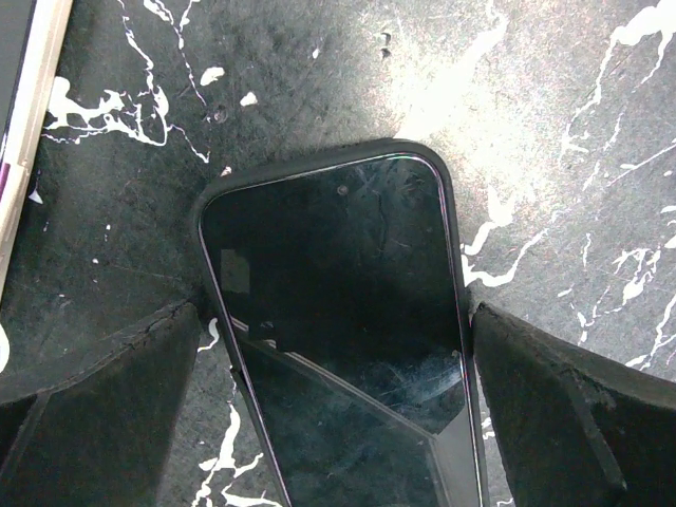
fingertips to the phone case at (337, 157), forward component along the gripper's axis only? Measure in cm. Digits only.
2.4
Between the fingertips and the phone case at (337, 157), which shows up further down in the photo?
the fingertips
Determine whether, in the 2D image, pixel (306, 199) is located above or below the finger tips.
above
